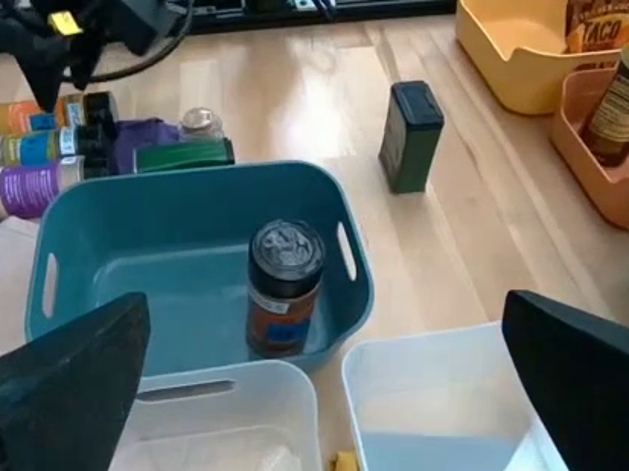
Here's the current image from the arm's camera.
Check the length of the black box. In millimeters, please. Answer in JSON.
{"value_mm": 97}
Report the depth value at the black box. In millimeters, please. Answer in JSON.
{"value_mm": 405}
